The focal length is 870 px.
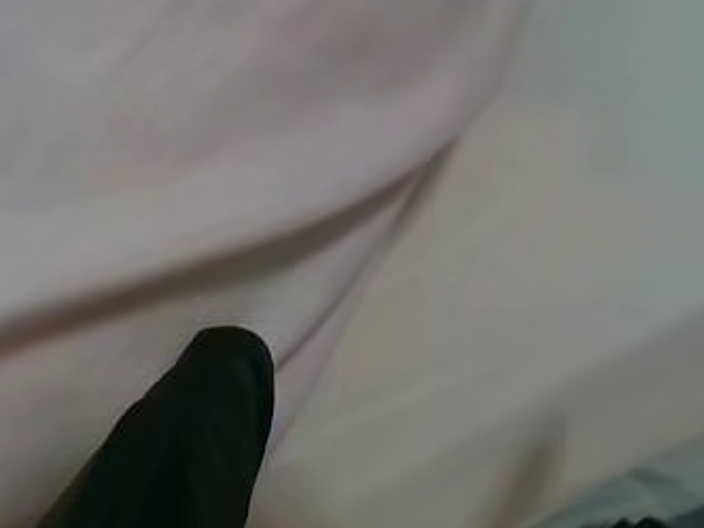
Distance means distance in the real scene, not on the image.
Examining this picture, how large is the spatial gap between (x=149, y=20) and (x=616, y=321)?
0.119 metres

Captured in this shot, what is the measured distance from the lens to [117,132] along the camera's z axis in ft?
0.346

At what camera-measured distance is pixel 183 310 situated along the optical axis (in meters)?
0.128

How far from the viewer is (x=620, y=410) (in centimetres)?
19.2

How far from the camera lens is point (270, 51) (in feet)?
0.366

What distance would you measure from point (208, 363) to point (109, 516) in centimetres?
2.5

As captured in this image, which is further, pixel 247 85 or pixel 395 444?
pixel 395 444

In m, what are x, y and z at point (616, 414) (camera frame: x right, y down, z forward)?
(0.060, 0.034, 0.193)

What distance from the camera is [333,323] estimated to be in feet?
0.598

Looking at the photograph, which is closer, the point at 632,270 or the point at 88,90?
the point at 88,90

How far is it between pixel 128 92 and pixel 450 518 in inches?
5.31

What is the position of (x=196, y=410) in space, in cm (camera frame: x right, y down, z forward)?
(-1.5, 1.4, 8.5)

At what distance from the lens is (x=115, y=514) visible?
0.072 meters

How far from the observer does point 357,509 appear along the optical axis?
189 mm

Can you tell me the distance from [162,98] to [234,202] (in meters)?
0.018

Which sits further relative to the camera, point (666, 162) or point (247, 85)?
point (666, 162)

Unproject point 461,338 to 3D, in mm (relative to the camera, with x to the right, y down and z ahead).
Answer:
(24, 16, 185)

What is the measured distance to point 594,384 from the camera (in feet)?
0.607

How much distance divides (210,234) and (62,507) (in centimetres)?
4.9

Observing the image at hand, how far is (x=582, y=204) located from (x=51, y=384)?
0.117 metres

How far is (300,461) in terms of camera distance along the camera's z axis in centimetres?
18.6
